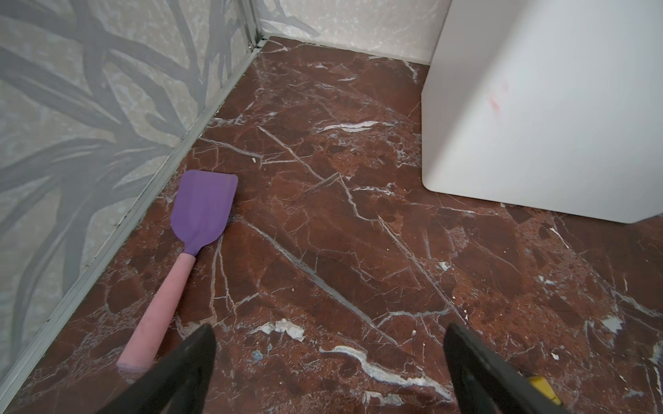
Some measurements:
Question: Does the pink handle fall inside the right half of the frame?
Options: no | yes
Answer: no

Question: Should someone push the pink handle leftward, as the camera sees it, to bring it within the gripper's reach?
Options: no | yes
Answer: no

